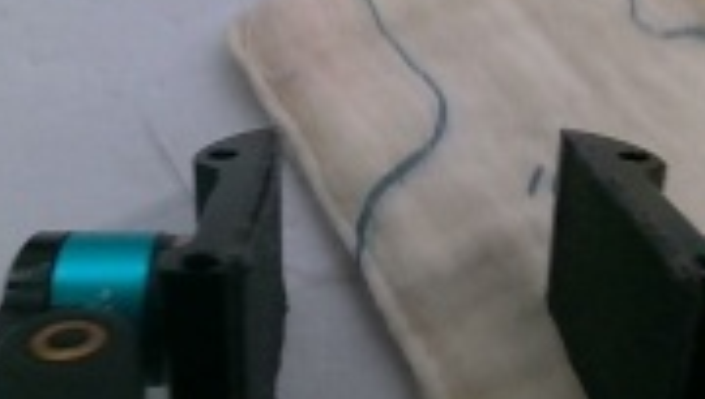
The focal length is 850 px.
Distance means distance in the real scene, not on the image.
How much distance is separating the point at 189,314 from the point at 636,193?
44mm

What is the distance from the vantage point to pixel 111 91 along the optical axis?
0.125 meters

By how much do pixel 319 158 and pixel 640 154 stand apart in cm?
4.6

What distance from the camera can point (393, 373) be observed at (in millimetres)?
109

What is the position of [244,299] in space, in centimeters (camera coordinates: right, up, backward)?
(-0.9, -0.8, -7.2)

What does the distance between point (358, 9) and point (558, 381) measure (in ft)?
0.210

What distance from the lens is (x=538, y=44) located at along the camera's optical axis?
0.134 m

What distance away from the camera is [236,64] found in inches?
5.07

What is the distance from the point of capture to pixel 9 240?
0.114m

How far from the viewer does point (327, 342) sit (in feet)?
0.362

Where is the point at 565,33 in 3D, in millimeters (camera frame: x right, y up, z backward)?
(34, 27, -135)

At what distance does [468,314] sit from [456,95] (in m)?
0.034

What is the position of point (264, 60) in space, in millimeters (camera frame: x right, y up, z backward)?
(-14, 21, -129)

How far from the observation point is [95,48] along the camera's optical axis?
12.8 cm

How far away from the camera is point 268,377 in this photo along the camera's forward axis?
0.274ft

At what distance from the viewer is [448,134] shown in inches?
4.94

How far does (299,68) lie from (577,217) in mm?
54

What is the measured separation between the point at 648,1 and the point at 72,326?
0.356 ft
